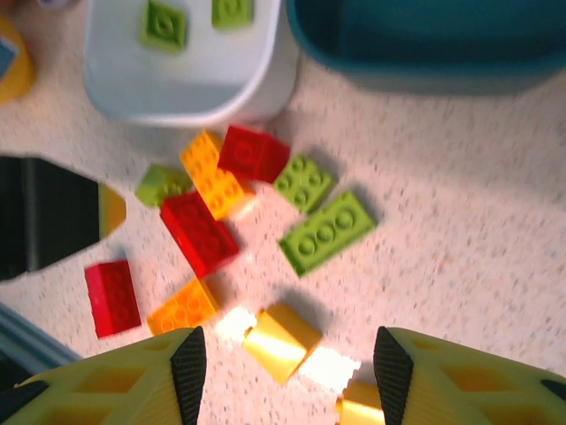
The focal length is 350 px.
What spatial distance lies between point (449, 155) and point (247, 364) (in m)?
0.210

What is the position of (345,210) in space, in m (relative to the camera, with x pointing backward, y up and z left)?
(-0.232, 0.004, -0.041)

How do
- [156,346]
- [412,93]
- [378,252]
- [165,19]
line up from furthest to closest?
1. [165,19]
2. [378,252]
3. [412,93]
4. [156,346]

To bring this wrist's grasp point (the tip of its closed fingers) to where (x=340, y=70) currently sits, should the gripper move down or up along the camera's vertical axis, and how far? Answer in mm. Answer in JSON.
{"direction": "up", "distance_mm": 110}

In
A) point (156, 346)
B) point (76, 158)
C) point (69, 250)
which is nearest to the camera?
point (156, 346)

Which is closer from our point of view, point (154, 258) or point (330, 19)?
point (330, 19)

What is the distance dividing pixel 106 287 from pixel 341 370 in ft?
0.673

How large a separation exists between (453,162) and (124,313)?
286 millimetres

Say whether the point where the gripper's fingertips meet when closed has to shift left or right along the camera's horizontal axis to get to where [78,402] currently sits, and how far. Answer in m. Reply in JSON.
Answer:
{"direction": "left", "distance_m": 0.036}

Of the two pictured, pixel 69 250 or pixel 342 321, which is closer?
pixel 69 250

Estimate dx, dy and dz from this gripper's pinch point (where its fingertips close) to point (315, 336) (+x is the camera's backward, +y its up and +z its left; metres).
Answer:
(-0.146, -0.049, -0.020)

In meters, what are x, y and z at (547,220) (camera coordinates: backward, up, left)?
(-0.195, -0.002, -0.150)

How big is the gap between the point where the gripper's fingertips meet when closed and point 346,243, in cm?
14.1

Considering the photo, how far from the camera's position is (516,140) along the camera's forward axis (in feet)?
0.663

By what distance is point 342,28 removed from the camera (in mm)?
241

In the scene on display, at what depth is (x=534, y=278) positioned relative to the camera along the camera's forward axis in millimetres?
197

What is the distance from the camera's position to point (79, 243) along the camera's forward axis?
7.37 inches

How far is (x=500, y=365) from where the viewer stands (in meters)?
0.067

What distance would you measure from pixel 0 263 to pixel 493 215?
0.266m

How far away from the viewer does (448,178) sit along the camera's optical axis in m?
0.216

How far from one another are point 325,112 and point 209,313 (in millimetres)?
172

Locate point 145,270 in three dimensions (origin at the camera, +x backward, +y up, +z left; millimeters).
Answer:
(-313, -49, 126)

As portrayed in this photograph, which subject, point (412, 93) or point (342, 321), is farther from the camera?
point (342, 321)

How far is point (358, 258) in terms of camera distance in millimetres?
237

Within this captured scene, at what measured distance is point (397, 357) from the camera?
0.075m

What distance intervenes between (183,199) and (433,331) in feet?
0.661

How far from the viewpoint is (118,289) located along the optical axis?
303 mm
